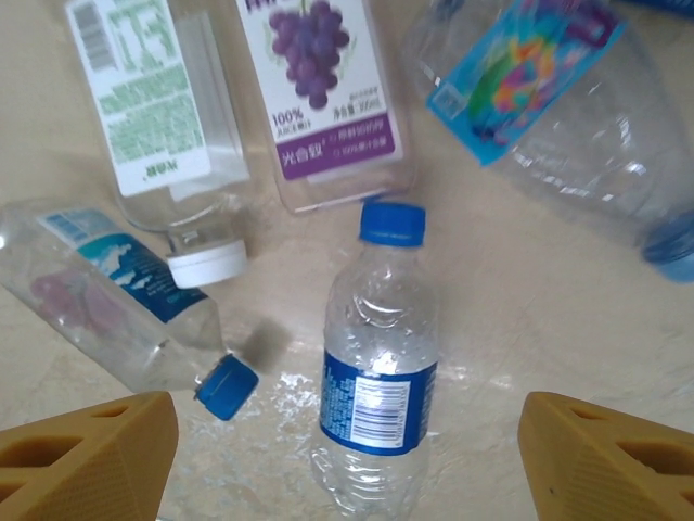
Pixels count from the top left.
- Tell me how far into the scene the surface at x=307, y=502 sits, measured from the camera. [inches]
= 11.0
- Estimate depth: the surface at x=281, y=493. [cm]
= 28.2
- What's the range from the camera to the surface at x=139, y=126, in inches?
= 8.0
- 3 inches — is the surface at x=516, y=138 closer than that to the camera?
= no
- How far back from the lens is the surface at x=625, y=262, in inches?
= 8.3
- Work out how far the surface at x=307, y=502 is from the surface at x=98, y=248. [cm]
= 20.4
